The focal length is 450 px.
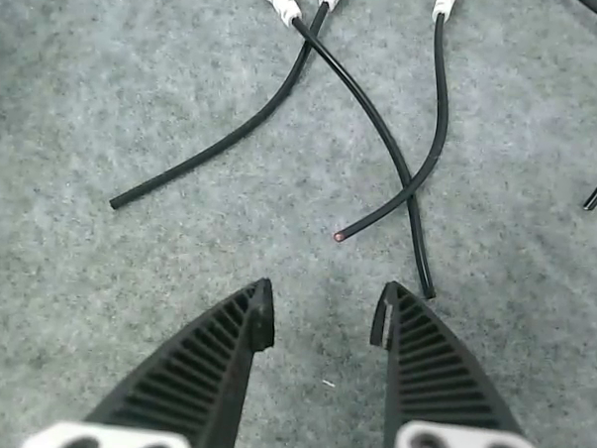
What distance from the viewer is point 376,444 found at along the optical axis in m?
0.148

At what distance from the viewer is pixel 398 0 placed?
20.6cm

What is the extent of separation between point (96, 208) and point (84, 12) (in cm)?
9.0

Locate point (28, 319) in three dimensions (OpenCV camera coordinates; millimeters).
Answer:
(-93, 33, 156)

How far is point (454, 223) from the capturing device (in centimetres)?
17.4

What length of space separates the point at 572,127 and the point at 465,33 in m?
0.063

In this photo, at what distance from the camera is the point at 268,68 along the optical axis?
7.51 inches

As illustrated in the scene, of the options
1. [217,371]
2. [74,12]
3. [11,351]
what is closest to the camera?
[217,371]

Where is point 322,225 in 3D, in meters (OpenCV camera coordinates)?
(0.009, 0.001, 0.171)

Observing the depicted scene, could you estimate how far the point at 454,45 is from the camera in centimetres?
20.0

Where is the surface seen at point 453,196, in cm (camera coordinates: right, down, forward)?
(6.2, -1.1, 17.7)

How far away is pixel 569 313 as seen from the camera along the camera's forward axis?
16.4cm

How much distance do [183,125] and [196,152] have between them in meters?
0.013

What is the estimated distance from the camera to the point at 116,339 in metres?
0.155

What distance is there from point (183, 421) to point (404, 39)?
0.181m

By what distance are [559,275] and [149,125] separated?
0.170 m

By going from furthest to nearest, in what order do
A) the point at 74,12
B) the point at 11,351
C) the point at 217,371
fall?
the point at 74,12, the point at 11,351, the point at 217,371

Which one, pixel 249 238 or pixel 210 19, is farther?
pixel 210 19

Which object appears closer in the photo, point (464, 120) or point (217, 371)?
point (217, 371)

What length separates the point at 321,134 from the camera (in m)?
0.183

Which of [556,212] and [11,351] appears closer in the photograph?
[11,351]

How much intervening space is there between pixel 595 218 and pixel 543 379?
0.225ft

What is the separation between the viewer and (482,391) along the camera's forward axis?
8.3 cm
